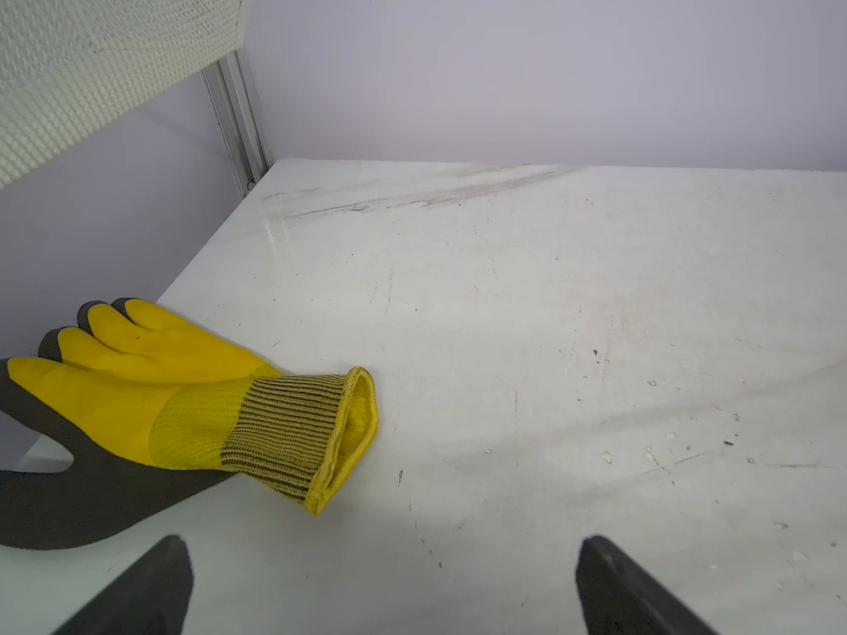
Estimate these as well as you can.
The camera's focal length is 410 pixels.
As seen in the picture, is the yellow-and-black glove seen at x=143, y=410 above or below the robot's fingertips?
In the picture, the yellow-and-black glove seen at x=143, y=410 is above the robot's fingertips.

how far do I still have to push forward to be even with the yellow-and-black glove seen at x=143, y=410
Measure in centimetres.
10.1 centimetres more.

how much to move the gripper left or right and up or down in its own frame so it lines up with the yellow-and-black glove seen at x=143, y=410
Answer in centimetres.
Move 12.4 centimetres left and 3.8 centimetres down.

